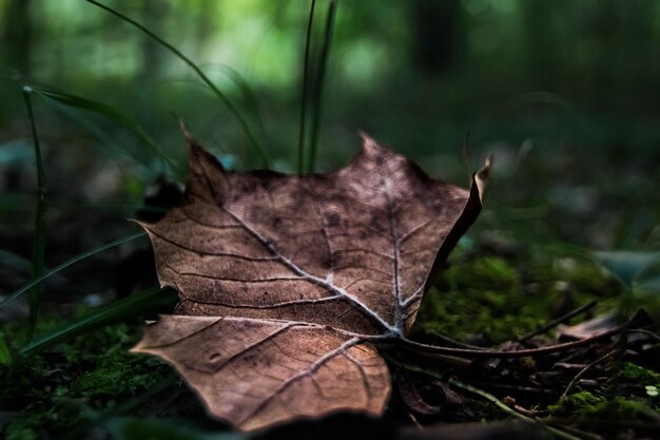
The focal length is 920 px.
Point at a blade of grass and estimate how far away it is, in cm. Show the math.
Position in the image: (38, 222)
Opposite edges: (27, 87), (30, 340)
Apparent size = √((30 - 27)² + (340 - 87)²) = 253 px
Real size ≈ 7.7 cm
Depth = focal length × real size / apparent size = 920 × 7.7 / 253 = 28.0 cm
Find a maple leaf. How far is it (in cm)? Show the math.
Position in the image: (297, 280)
Opposite edges: (165, 359), (481, 175)
Apparent size = √((481 - 165)² + (359 - 175)²) = 366 px
Real size ≈ 10.9 cm
Depth = focal length × real size / apparent size = 920 × 10.9 / 366 = 27.4 cm
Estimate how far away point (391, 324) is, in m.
0.265
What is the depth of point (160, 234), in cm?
27.7
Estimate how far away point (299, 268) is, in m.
0.282
